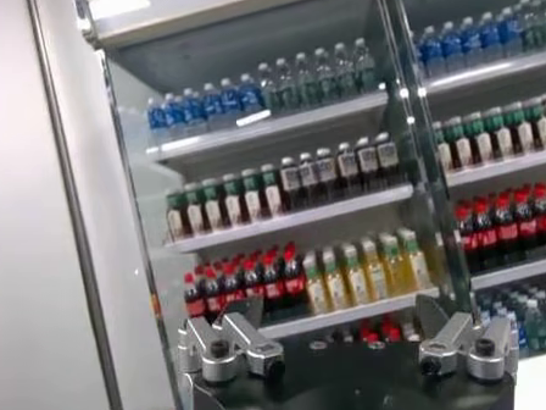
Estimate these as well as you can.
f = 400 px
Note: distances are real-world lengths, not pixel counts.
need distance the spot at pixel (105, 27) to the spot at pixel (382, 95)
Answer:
~95 cm
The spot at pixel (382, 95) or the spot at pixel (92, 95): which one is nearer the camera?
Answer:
The spot at pixel (382, 95)
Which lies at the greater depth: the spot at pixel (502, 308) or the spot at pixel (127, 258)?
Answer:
The spot at pixel (127, 258)
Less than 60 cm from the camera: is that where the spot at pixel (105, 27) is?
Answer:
Nope
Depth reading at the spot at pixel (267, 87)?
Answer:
~147 cm
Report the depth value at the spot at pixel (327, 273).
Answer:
~137 cm
